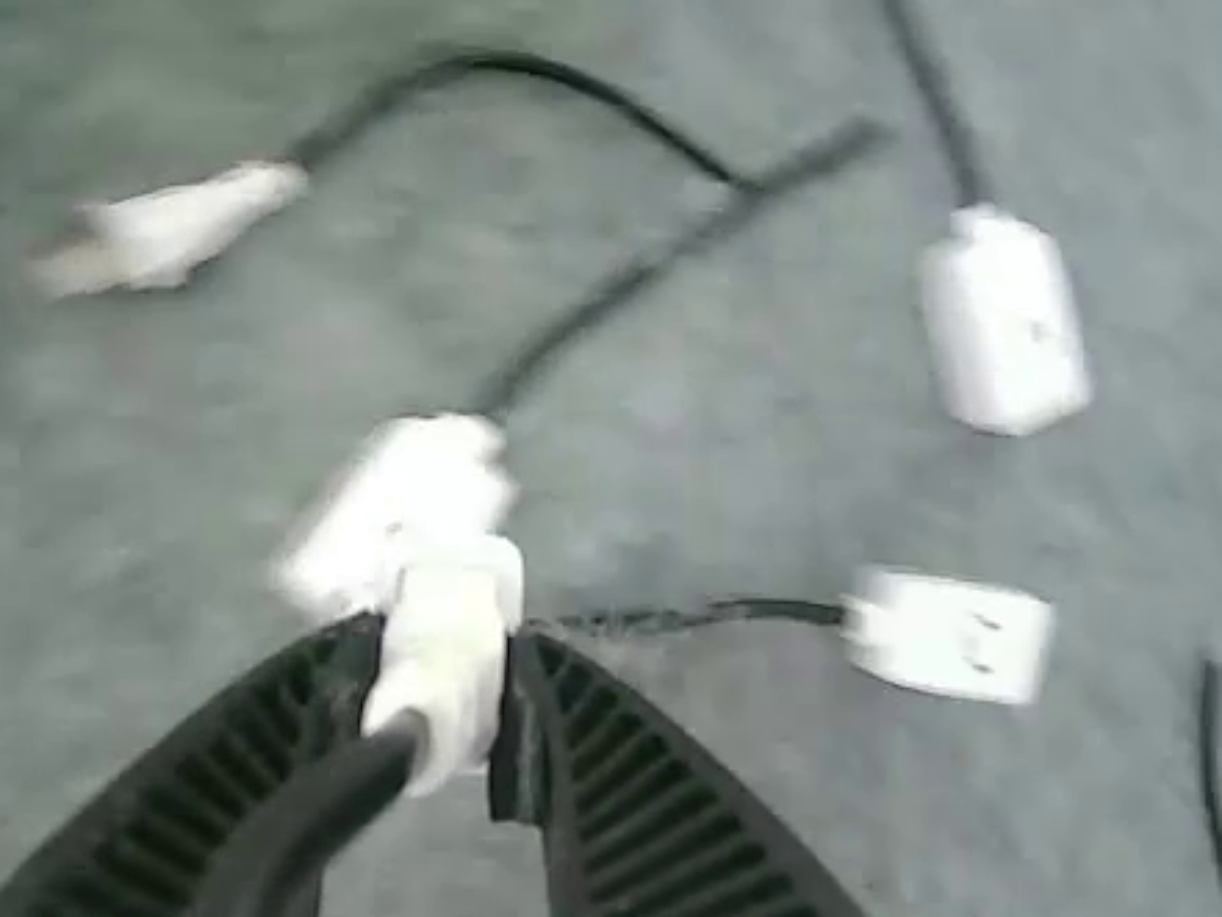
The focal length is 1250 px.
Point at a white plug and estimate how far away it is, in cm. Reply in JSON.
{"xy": [996, 295], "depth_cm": 34.1}
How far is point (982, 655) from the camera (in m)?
0.34
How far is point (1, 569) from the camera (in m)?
0.27
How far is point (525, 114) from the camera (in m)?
0.30
